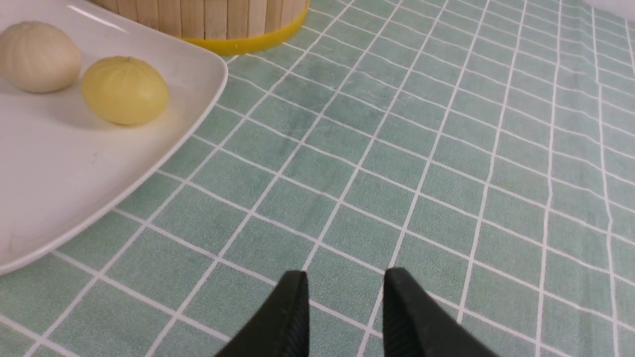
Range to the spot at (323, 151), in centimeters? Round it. 35
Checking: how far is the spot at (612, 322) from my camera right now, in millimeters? 289
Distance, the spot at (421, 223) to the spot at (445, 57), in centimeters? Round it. 24
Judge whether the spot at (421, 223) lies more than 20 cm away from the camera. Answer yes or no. Yes
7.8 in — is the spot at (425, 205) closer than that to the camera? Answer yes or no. No
